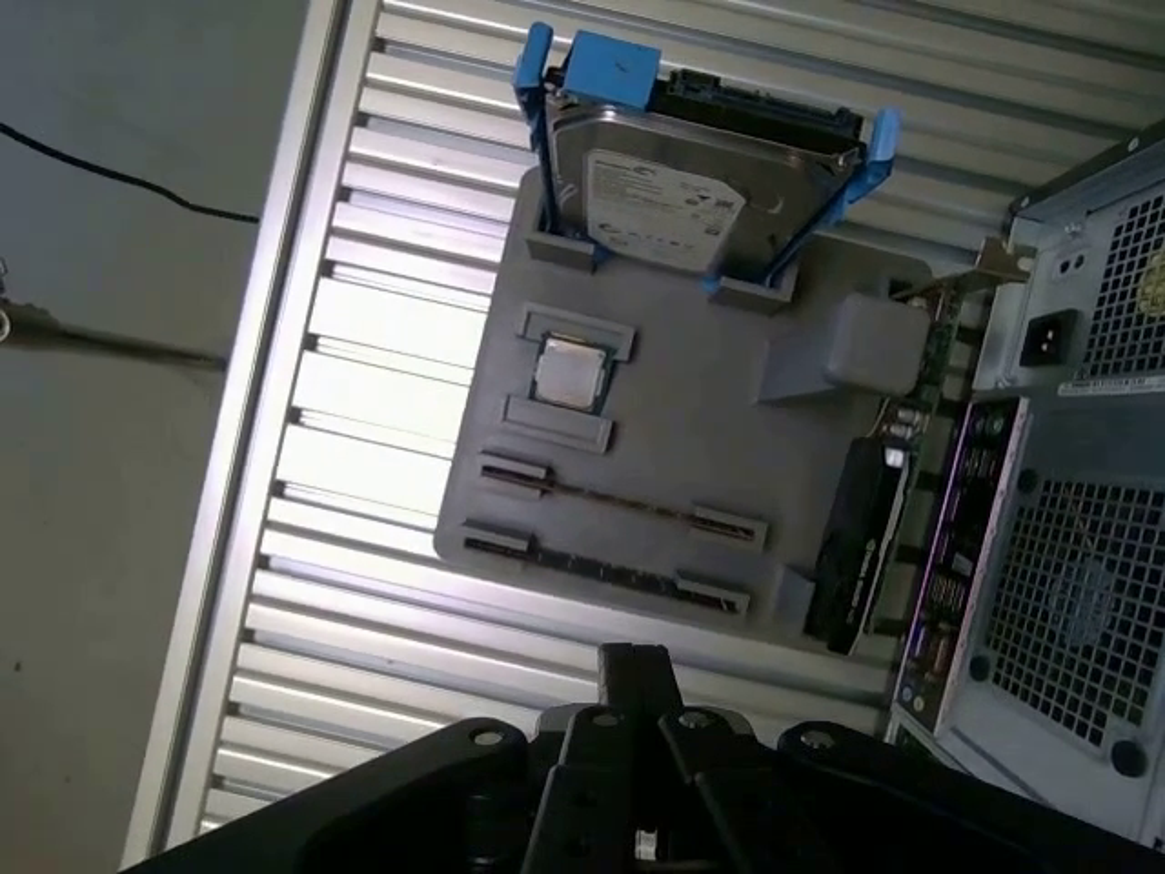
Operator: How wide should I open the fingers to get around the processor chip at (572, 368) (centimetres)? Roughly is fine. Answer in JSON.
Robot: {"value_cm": 3}
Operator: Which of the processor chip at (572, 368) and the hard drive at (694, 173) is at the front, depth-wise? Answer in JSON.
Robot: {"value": "hard drive"}
